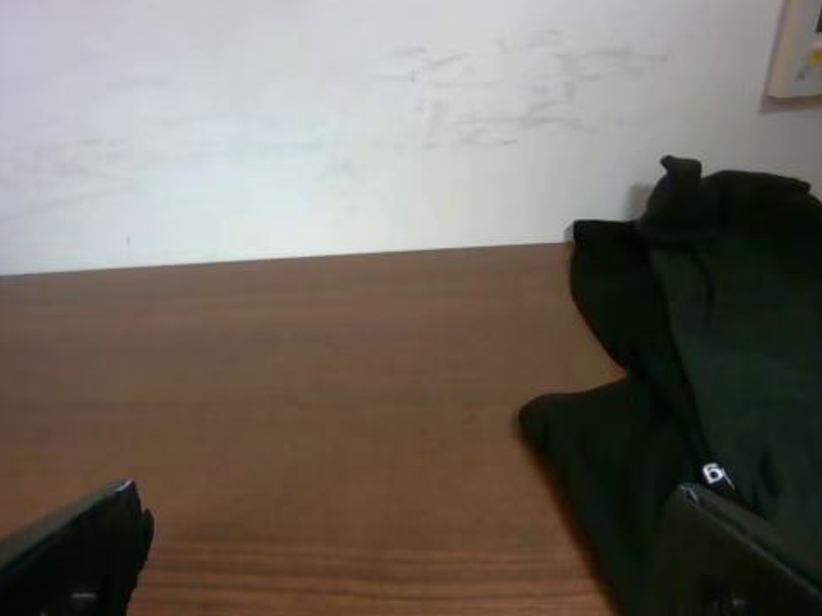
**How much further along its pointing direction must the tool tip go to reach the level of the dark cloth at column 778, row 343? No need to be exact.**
About 27 cm

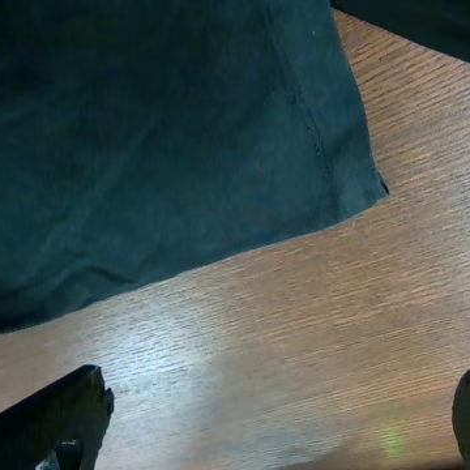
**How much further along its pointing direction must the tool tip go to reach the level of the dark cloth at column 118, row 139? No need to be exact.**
About 12 cm

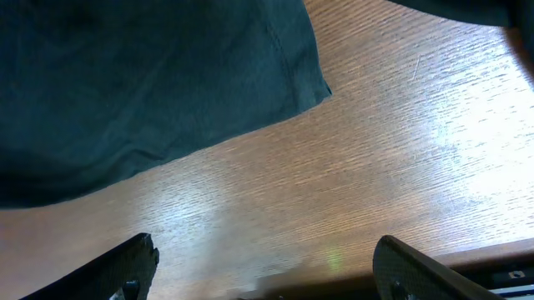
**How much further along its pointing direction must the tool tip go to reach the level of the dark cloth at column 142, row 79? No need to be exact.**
About 12 cm

